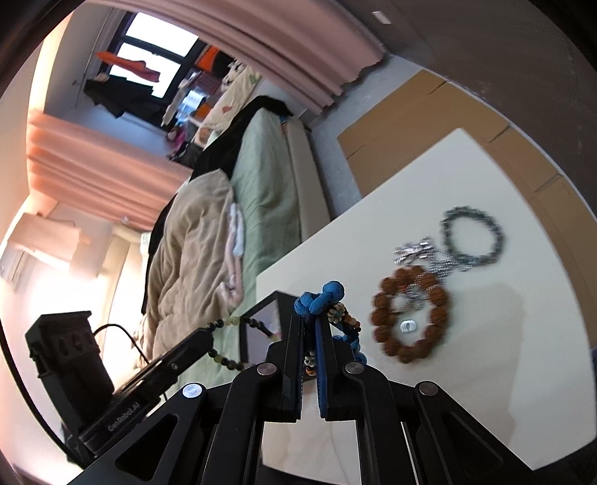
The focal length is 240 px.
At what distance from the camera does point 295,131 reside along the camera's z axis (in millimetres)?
1269

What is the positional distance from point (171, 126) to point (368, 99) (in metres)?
1.79

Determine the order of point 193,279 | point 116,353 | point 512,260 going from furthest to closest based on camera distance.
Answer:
point 116,353 > point 193,279 > point 512,260

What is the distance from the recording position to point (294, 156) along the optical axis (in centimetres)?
101.9

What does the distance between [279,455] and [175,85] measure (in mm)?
2958

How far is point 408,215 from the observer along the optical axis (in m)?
0.25

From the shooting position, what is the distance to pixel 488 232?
0.560 ft

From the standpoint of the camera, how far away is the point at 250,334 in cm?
34.4

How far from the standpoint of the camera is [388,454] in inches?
1.47

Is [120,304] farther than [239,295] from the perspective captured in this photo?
Yes

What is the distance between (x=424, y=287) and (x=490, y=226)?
0.09 meters

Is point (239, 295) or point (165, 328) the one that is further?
point (165, 328)

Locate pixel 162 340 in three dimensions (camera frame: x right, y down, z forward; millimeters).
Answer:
(-526, 363, 760)

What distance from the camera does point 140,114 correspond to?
1577 mm

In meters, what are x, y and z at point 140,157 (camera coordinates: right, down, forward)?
(-1.289, -0.720, 1.563)

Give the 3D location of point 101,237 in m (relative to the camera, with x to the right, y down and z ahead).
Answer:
(-2.074, -0.103, 1.900)

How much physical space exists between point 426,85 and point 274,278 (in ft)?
3.75

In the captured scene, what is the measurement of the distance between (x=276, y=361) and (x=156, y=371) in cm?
11.2

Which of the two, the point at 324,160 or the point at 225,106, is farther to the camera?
the point at 225,106

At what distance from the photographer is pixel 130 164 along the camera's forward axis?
5.156 feet

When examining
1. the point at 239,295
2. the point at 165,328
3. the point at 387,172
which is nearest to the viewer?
the point at 239,295

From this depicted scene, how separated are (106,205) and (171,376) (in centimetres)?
252.1

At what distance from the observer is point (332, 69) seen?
123.5cm
